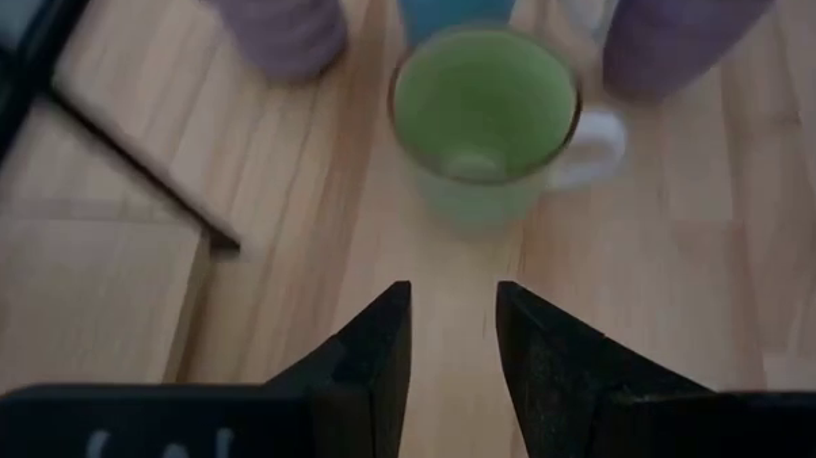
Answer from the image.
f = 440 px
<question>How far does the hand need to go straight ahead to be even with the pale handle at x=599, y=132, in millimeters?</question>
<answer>132 mm.</answer>
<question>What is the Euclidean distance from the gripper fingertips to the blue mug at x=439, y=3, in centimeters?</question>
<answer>21.4 cm.</answer>
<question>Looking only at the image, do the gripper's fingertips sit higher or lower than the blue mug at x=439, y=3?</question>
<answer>Lower.</answer>
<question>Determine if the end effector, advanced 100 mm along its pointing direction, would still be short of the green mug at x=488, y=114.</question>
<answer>Yes.</answer>
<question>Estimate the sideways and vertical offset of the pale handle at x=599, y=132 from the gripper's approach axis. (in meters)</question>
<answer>0.081 m to the right; 0.026 m up.</answer>
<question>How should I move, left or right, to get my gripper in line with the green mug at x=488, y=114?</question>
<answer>Right.</answer>
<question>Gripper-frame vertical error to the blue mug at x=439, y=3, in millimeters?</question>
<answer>93 mm up.</answer>
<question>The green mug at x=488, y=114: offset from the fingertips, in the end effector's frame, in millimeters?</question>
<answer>30 mm to the right; 30 mm up; 175 mm forward.</answer>
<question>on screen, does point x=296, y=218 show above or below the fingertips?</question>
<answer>Above.</answer>
